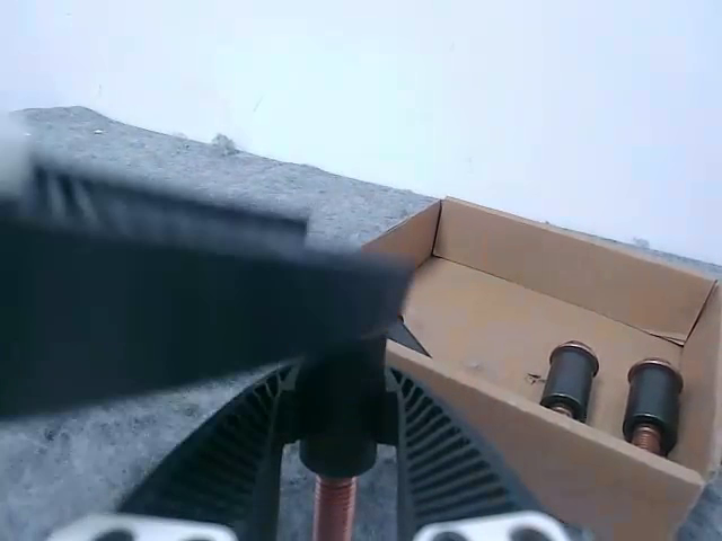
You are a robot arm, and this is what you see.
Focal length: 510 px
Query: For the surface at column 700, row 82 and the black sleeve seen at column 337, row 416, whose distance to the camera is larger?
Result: the surface at column 700, row 82
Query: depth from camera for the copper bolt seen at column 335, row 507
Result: 4.5 in
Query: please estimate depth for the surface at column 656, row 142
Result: 14.5 in
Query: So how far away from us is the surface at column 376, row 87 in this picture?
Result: 17.3 in
